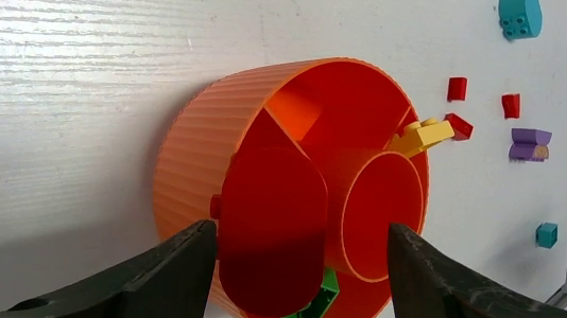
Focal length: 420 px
Does the green lego @ 330,287 appear on the left or right relative to the tool tip? Return JSON.
Answer:
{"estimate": "right"}
quick check: the yellow lego @ 423,136 left or right of the tool tip
Return JSON.
Answer:
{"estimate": "right"}
Along the gripper's axis, how far is the green lego @ 330,287 ahead of the jaws? Use millimetres. Return JSON.
Answer:
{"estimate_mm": 14}
What's the distance from my viewpoint to the yellow lego @ 423,136? Use millimetres. Return JSON.
Answer:
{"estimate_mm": 215}
